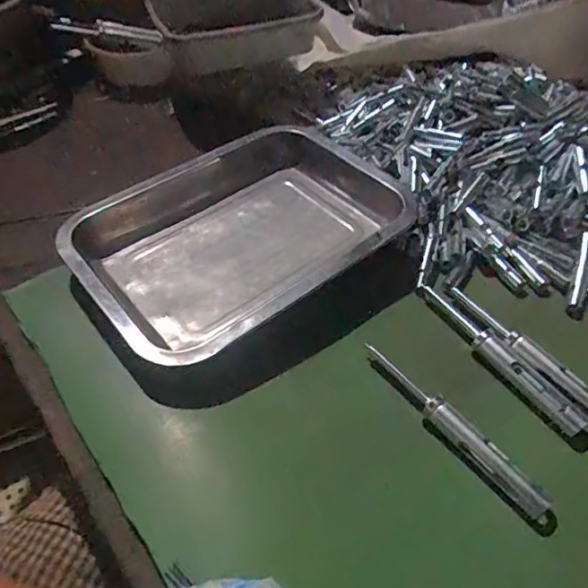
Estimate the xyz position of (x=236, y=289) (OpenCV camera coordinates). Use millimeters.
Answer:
(-47, -4, 413)

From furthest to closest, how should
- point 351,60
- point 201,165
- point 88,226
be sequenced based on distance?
point 351,60, point 201,165, point 88,226

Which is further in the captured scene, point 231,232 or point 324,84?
point 324,84

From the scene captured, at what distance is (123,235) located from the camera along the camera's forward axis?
433 mm

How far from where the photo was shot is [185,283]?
41.7 centimetres

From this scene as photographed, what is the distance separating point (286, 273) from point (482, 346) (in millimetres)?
162

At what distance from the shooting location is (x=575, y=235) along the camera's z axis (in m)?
0.431

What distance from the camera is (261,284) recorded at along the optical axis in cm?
41.5

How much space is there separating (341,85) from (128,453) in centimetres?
47.3

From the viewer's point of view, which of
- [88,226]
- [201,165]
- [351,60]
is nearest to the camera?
[88,226]

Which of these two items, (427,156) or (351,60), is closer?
(427,156)

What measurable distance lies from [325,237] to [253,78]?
0.807ft

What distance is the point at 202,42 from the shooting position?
50.8cm

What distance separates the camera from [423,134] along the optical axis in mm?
488

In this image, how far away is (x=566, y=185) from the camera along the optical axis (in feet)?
1.434

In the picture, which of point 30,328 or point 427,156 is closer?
point 30,328

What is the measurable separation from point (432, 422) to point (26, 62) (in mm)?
620

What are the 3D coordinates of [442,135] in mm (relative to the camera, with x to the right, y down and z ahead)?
(139, -148, 477)

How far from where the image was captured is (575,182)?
43.6cm

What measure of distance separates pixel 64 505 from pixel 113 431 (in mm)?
92

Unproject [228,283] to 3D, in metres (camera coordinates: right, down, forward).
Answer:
(-0.054, -0.008, 0.416)

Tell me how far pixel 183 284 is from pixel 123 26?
0.377 m

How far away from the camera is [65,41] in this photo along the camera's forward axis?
59.7 cm
